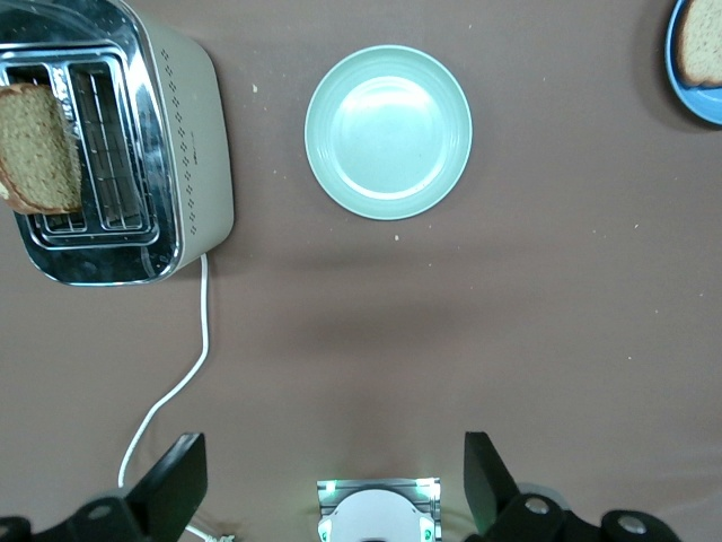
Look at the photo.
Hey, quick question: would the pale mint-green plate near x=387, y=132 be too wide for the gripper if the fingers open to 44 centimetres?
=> No.
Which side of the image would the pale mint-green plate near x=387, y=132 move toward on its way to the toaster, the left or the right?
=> Left.
